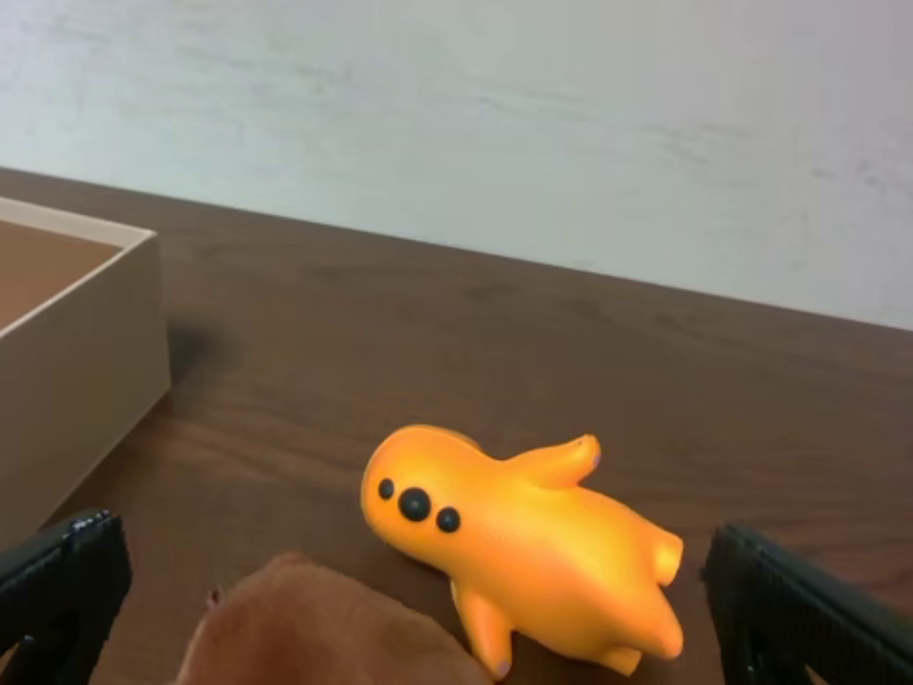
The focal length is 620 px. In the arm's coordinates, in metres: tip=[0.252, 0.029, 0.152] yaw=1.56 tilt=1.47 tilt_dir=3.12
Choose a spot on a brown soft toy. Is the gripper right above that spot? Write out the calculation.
Brown soft toy: pixel (305, 628)
Going straight down, the gripper lands: below the image
Gap right in the image ≈ -0.026 m
Gap up in the image ≈ 0.056 m
Image right, in the arm's axes = (cos(yaw), sin(yaw)) = (cos(1.56), sin(1.56)) = (0.011, 1.000)
Image up, in the arm's axes = (-sin(yaw), cos(yaw)) = (-1.000, 0.011)
Move = gap right * image right + gap up * image up = -0.026 * (0.011, 1.000) + 0.056 * (-1.000, 0.011) = (-0.056, -0.025) m
Target = tip + move = (0.252, 0.029) + (-0.056, -0.025) = (0.196, 0.004) m
Distance to move = sqrt((-0.056)^2 + (-0.025)^2) = 0.061 m
Lined up (within 0.02 m)? 0.061 >= 0.02, so no
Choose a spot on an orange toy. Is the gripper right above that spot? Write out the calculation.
Orange toy: pixel (554, 558)
Going straight down, the gripper lands: below the image
Gap right in the image ≈ 0.063 m
Gap up in the image ≈ 0.098 m
Image right, in the arm's axes = (cos(yaw), sin(yaw)) = (cos(1.56), sin(1.56)) = (0.011, 1.000)
Image up, in the arm's axes = (-sin(yaw), cos(yaw)) = (-1.000, 0.011)
Move = gap right * image right + gap up * image up = 0.063 * (0.011, 1.000) + 0.098 * (-1.000, 0.011) = (-0.097, 0.064) m
Target = tip + move = (0.252, 0.029) + (-0.097, 0.064) = (0.155, 0.093) m
Distance to move = sqrt((-0.097)^2 + 0.064^2) = 0.116 m
Lined up (within 0.02 m)? 0.116 >= 0.02, so no
